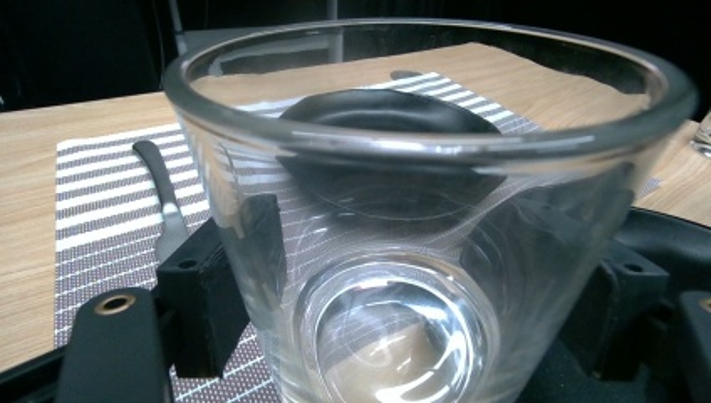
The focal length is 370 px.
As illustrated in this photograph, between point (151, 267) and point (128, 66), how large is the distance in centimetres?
147.6

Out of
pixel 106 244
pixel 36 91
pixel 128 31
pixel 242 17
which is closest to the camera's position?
pixel 106 244

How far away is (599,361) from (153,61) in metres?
1.614

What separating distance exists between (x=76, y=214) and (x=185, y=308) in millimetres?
239

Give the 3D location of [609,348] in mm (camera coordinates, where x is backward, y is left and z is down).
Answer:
(-71, -50, 29)

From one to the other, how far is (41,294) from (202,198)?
106mm

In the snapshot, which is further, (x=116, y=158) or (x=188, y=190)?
(x=116, y=158)

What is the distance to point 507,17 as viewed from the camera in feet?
4.547

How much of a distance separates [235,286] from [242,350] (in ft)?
0.385

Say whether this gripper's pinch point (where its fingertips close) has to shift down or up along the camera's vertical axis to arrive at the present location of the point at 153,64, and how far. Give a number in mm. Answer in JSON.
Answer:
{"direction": "up", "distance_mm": 525}

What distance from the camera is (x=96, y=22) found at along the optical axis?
128.1 centimetres

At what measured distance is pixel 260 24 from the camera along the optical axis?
72.13 inches

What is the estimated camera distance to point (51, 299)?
194mm

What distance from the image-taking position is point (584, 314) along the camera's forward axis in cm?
7.6

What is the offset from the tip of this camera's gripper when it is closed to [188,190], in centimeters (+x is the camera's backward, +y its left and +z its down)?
(-16.2, 13.7, -1.7)

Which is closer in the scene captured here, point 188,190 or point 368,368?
point 368,368

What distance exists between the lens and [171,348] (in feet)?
0.226

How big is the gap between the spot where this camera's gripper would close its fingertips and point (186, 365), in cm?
6.5

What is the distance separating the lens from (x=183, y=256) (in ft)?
0.240

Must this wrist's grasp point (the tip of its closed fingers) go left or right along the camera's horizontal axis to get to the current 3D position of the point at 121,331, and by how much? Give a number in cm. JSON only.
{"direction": "left", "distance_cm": 4.7}

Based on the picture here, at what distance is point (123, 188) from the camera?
0.271 meters

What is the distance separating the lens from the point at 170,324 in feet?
0.222

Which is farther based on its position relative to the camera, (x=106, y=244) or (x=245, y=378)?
(x=106, y=244)

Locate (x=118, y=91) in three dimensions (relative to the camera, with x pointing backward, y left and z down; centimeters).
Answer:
(-144.0, 95.0, -44.3)

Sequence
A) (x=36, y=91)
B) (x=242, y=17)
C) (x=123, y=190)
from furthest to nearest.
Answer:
(x=242, y=17) → (x=36, y=91) → (x=123, y=190)

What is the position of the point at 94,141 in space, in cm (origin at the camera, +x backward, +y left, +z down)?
(-32.2, 23.4, -5.4)

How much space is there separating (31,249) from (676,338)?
0.299 meters
